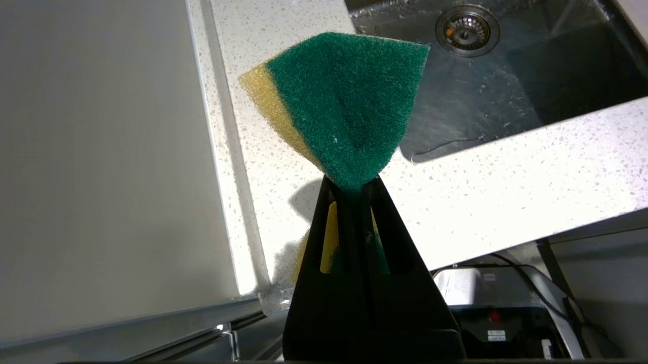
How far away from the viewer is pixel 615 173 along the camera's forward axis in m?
0.311

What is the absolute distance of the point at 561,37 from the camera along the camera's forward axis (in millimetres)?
618

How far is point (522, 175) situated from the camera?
0.317 metres

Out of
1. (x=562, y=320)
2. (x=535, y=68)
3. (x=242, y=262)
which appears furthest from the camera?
(x=562, y=320)

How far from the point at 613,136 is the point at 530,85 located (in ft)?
1.047

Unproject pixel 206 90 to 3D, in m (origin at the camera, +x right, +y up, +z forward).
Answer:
(-0.113, 0.090, 0.310)

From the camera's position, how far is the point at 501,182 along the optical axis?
31.7cm

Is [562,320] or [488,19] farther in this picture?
[562,320]

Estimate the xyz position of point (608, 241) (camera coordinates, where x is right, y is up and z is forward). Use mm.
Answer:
(674, -133, 782)

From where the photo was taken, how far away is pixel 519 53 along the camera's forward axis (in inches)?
24.41

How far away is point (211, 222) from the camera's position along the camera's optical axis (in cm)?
26.4

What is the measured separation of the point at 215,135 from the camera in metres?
0.297

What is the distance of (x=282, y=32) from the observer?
1.222ft

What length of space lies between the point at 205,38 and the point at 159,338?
10.72 inches

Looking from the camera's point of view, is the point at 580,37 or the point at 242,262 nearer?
the point at 242,262

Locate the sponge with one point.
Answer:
[339,106]

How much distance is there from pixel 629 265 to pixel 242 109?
913mm

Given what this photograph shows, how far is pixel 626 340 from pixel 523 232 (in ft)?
2.849
